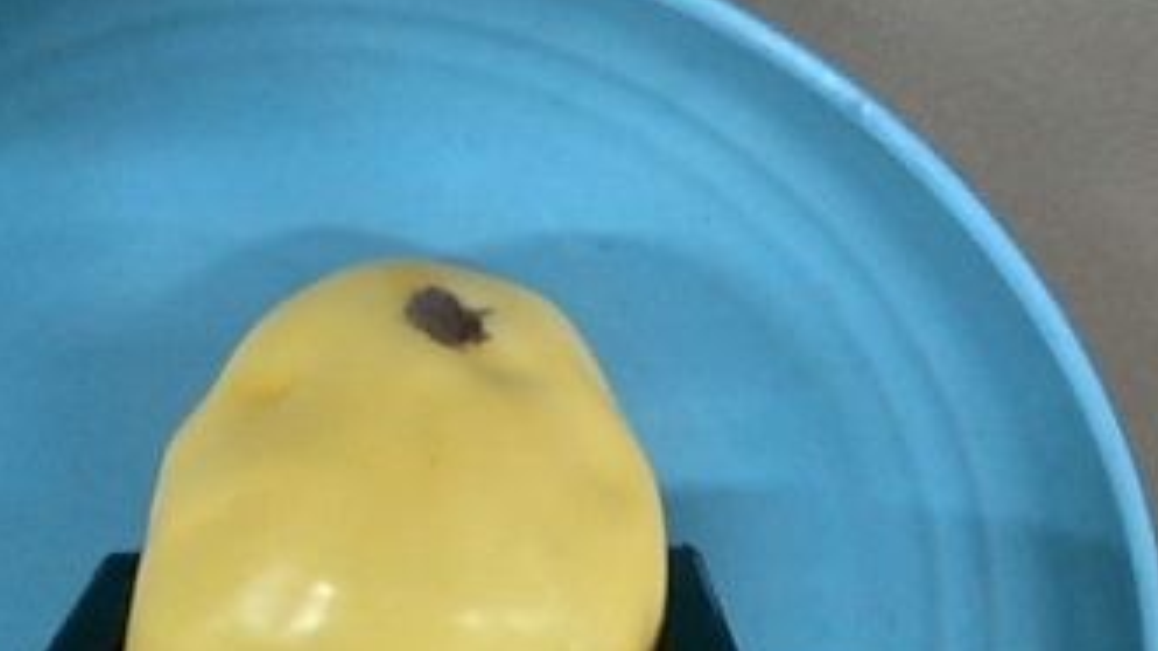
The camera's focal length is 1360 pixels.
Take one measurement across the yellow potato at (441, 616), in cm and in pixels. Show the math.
Physical size ≈ 5.0 cm
Opposite edges: (127, 616), (662, 616)
Size in pixels = 662 − 127 = 535 px
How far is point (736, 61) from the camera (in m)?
0.143
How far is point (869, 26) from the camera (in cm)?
16.2
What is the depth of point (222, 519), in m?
0.121
